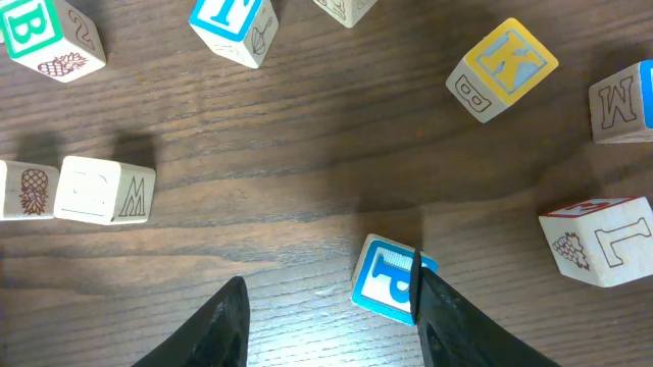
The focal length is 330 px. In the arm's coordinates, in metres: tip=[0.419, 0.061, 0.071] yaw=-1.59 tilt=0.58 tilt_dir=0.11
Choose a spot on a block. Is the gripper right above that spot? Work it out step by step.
Block: at (508, 62)
Where the gripper would land: (335, 270)
Gap right in the image ≈ 0.077 m
Gap up in the image ≈ 0.094 m
Image right, in the arm's axes = (cos(yaw), sin(yaw)) = (cos(-1.59), sin(-1.59)) = (-0.019, -1.000)
Image up, in the arm's axes = (-sin(yaw), cos(yaw)) = (1.000, -0.019)
Move = gap right × image right + gap up × image up = 0.077 × (-0.019, -1.000) + 0.094 × (1.000, -0.019) = (0.093, -0.079) m
Target = tip + move = (0.419, 0.061) + (0.093, -0.079) = (0.512, -0.018) m
Length of the move = √(0.093² + (-0.079)²) = 0.122 m
Lined up (within 0.02 m)? 0.122 ≥ 0.02, so no
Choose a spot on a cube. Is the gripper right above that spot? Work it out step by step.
Cube: at (105, 192)
Where the gripper would land: (335, 270)
Gap right in the image ≈ -0.107 m
Gap up in the image ≈ 0.037 m
Image right, in the arm's axes = (cos(yaw), sin(yaw)) = (cos(-1.59), sin(-1.59)) = (-0.019, -1.000)
Image up, in the arm's axes = (-sin(yaw), cos(yaw)) = (1.000, -0.019)
Move = gap right × image right + gap up × image up = -0.107 × (-0.019, -1.000) + 0.037 × (1.000, -0.019) = (0.039, 0.106) m
Target = tip + move = (0.419, 0.061) + (0.039, 0.106) = (0.458, 0.167) m
Length of the move = √(0.039² + 0.106²) = 0.113 m
Lined up (within 0.02 m)? 0.113 ≥ 0.02, so no
